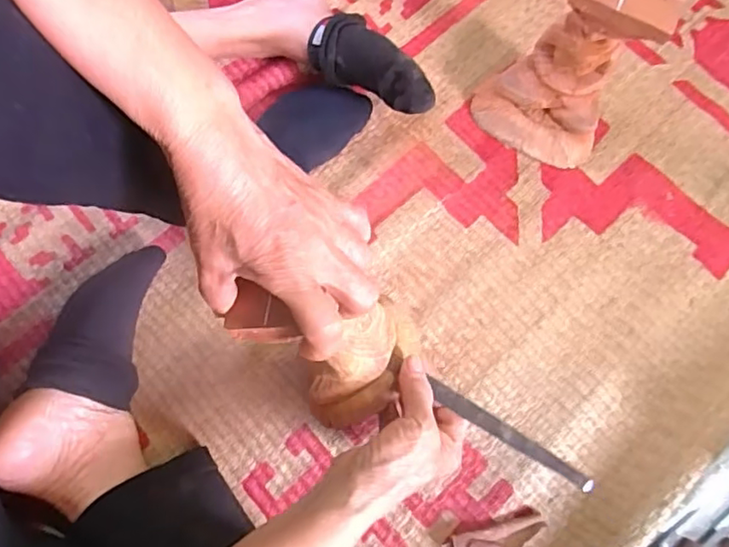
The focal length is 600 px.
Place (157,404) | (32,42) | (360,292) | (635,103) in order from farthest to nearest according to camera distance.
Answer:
1. (635,103)
2. (157,404)
3. (360,292)
4. (32,42)

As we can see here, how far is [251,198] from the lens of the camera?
1.014ft

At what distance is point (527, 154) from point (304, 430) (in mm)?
338

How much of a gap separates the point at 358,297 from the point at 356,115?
0.293m

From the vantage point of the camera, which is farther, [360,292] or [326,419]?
[326,419]

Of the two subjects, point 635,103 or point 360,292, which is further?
point 635,103

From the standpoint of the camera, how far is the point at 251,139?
31.4 cm

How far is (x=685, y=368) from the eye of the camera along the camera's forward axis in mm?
548

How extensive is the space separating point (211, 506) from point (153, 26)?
13.55 inches

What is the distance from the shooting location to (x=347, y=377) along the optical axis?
0.436 metres

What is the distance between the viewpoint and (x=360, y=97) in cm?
58.4

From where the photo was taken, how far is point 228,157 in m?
0.301

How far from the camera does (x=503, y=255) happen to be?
1.861 feet

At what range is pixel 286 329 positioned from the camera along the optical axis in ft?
1.148

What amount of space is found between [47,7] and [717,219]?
1.914 feet

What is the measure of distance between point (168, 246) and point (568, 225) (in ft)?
1.237

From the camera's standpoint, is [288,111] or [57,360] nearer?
[57,360]

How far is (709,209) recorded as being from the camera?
59.3 cm

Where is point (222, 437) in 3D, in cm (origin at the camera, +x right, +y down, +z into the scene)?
(-12.0, 13.7, 49.9)

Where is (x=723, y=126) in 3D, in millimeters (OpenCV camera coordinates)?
(358, -147, 620)

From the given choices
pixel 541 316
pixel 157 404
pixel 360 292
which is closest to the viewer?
pixel 360 292

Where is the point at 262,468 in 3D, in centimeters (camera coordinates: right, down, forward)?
(-8.5, 16.1, 49.7)

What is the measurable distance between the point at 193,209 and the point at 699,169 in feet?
1.693
